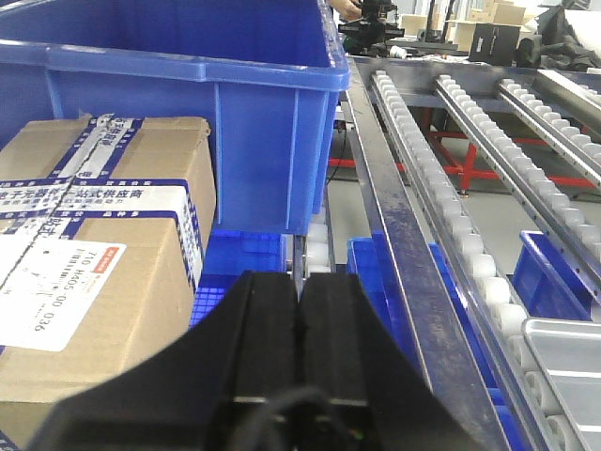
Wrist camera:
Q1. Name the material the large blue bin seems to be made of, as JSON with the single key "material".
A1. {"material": "plastic"}

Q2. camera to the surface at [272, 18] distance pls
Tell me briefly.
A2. 75.9 cm.

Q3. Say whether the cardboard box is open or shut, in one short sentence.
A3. The cardboard box is shut.

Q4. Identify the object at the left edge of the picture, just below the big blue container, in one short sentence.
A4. It is a brown cardboard box with printed tape and a white label.

